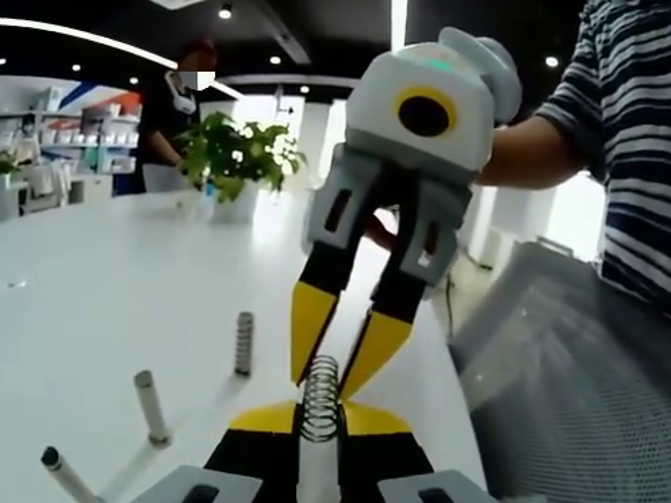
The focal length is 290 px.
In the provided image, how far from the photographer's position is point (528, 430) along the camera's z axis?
174 millimetres

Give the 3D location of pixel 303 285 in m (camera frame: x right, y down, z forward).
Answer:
(-0.015, 0.016, 0.133)

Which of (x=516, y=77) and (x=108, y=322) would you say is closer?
(x=516, y=77)

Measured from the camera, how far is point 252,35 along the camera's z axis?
312.6 cm

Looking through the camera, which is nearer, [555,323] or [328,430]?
[328,430]

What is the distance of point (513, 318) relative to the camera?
27.6 centimetres

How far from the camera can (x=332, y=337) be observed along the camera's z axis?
0.304 m

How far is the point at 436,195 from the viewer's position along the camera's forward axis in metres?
0.150

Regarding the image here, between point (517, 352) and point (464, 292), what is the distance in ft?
9.396

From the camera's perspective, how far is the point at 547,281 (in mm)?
252

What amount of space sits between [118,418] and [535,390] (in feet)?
1.158

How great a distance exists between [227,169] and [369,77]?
74.9 centimetres

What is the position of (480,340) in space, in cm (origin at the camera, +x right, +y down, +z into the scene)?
(17.8, 10.5, 30.4)

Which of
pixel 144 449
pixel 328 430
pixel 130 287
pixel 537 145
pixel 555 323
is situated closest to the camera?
pixel 328 430

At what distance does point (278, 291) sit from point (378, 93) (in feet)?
1.071

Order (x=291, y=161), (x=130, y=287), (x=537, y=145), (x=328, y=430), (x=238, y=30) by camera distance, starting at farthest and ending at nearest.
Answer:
(x=238, y=30) → (x=291, y=161) → (x=130, y=287) → (x=537, y=145) → (x=328, y=430)

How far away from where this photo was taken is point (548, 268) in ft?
0.836

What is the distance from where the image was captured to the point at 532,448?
0.504ft

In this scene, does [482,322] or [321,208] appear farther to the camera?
[482,322]

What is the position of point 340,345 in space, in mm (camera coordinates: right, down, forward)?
(5, 99, 292)

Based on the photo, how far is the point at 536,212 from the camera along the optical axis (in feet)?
11.227

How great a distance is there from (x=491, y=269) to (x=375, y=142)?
4361mm

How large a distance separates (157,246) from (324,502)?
0.523 metres
